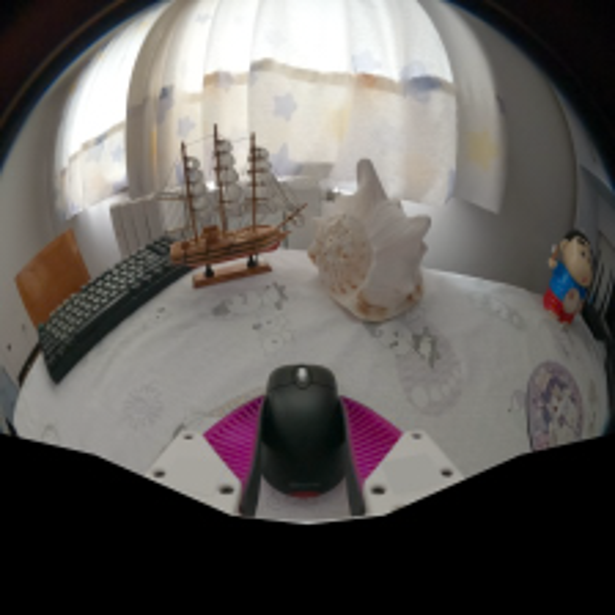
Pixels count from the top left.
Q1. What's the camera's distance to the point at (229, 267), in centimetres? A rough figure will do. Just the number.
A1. 38

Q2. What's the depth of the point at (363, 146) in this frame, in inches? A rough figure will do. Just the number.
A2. 17

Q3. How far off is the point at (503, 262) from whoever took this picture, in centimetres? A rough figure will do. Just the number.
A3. 56

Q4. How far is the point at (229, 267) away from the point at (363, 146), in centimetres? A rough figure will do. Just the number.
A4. 39

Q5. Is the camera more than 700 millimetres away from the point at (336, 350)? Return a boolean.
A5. False

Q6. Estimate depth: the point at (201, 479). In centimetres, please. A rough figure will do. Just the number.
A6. 6

